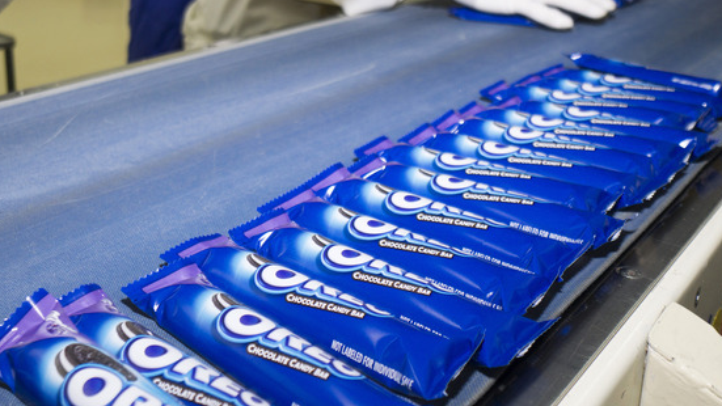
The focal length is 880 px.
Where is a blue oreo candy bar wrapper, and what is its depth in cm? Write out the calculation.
Pixel: (392, 290)
Endpoints: (237, 227), (528, 347)
Apparent span = √((528 − 237)² + (347 − 227)²) = 315 px
Physical span ≈ 14.6 cm
Depth = focal length × physical span ÷ apparent span = 880 × 14.6 ÷ 315 = 40.8 cm
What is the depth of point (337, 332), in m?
0.388
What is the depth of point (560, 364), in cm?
38.9
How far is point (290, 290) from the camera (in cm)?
40.7
